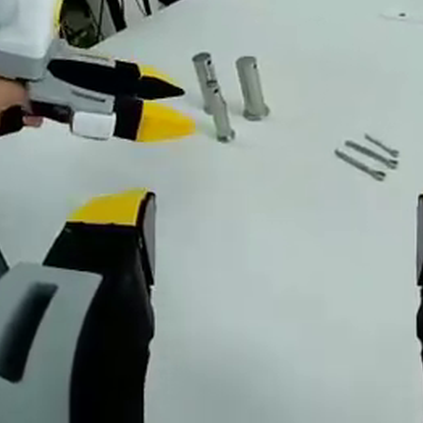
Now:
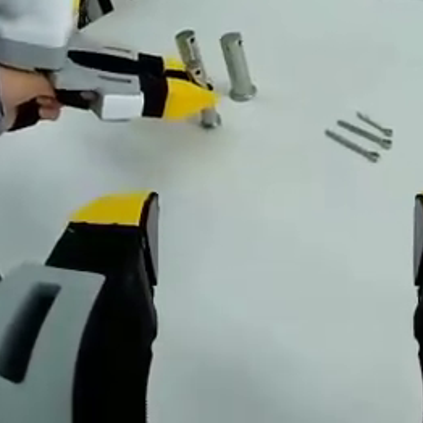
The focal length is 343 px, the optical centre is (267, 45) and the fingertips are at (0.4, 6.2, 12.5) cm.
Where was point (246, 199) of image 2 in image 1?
[256, 213]
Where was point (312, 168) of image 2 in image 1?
[320, 187]
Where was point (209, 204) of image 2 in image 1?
[219, 216]
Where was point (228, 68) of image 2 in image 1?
[242, 89]
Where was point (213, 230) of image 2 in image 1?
[222, 241]
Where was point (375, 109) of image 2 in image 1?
[383, 131]
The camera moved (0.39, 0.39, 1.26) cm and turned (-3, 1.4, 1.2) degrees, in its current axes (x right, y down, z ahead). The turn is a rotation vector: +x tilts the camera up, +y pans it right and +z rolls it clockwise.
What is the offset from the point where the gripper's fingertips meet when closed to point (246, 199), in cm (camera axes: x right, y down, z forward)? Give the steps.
Match in image 1: (256, 213)
Lens distortion: too large to triangulate
Depth by eye ~ 22.5 cm
Right of the camera ~ -1.5 cm
Down from the camera ~ 10.9 cm
Offset = (right, down, depth) - fingertips = (-1.5, 10.9, 22.5) - (0.4, 6.2, 12.5) = (-1.9, 4.7, 10.0) cm
Between the fingers? no
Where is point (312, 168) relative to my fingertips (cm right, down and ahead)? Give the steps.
Match in image 1: (320, 187)
Lens distortion: too large to triangulate
Depth by eye ~ 24.2 cm
Right of the camera ~ 3.4 cm
Down from the camera ~ 9.2 cm
Offset = (right, down, depth) - fingertips = (3.4, 9.2, 24.2) - (0.4, 6.2, 12.5) = (3.0, 3.0, 11.7) cm
Between the fingers? no
